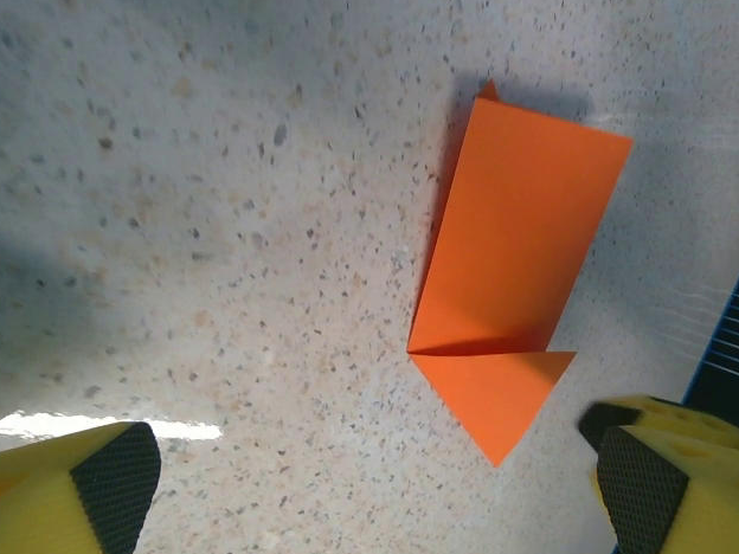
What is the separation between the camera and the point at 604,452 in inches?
3.61

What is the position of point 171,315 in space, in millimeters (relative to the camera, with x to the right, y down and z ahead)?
(-50, 10, 116)

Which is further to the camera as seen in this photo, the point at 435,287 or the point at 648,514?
the point at 435,287

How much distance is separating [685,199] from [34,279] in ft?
1.387

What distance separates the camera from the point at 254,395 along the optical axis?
0.462 ft

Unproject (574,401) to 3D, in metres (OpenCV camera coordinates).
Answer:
(0.151, 0.092, 0.336)

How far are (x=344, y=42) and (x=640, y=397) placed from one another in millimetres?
198

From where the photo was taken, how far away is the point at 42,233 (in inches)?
3.66

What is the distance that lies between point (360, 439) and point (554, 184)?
130mm

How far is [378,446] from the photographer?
0.628 feet

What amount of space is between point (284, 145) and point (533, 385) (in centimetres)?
17.8

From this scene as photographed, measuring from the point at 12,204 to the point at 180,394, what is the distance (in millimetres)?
61

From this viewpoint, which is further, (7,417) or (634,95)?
(634,95)

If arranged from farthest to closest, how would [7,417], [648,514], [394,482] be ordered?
[394,482] → [7,417] → [648,514]

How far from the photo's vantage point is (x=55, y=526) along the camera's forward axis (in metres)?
0.067

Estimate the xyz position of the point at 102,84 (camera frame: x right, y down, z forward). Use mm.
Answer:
(-54, -39, 92)

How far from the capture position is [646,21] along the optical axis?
23.1 centimetres

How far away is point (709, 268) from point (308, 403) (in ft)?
1.692

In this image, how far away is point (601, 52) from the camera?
21.2 cm

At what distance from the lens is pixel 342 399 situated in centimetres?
16.8

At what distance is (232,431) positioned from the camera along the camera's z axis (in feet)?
0.458

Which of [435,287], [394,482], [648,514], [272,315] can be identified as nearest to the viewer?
[648,514]

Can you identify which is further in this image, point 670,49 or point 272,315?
point 670,49
